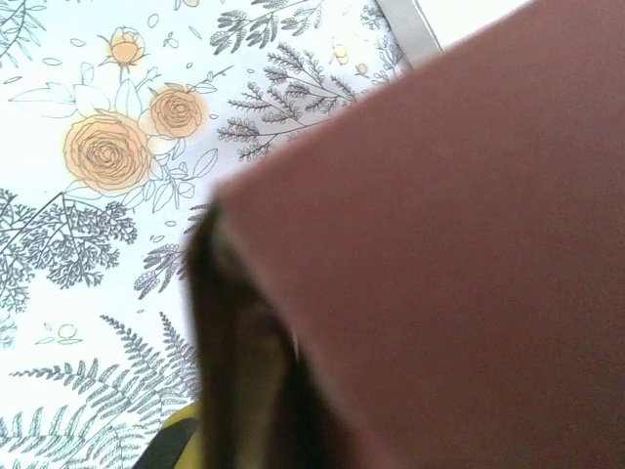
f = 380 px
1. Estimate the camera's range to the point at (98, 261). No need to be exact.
191 mm
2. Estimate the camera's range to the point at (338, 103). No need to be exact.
258 mm
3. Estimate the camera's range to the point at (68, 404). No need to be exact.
186 mm
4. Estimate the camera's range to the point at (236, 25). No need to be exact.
224 mm
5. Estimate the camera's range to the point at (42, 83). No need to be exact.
179 mm
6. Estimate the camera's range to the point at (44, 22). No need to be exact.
179 mm
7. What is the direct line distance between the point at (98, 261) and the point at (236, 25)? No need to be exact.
155 mm
